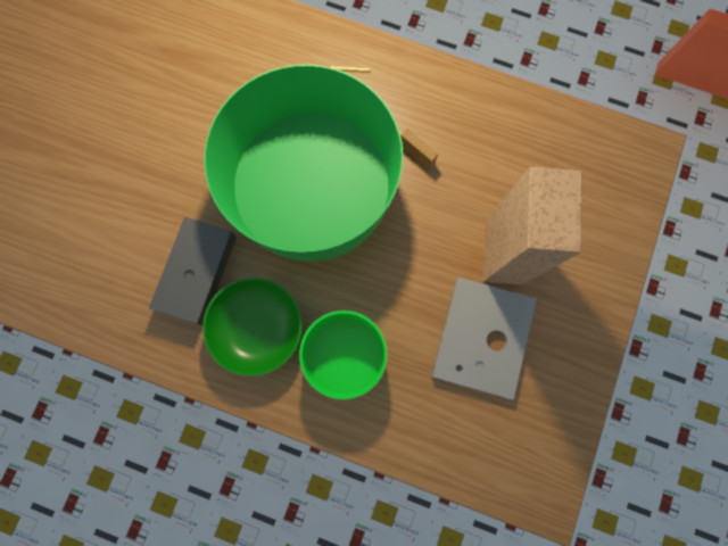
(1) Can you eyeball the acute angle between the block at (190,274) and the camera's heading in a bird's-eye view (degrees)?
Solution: ~16 deg
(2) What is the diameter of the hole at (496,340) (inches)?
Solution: ~1.1 inches
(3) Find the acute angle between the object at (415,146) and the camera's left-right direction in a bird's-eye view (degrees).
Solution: ~42 deg
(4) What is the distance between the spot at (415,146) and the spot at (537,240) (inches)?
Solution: ~10.1 inches
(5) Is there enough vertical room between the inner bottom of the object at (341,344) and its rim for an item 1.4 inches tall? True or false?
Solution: true
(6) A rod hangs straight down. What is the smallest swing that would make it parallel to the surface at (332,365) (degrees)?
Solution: ~90 deg
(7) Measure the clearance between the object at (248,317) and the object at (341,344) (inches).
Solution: ~0.2 inches
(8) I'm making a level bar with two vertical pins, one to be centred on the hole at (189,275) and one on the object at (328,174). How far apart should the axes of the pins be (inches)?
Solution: ~7.8 inches
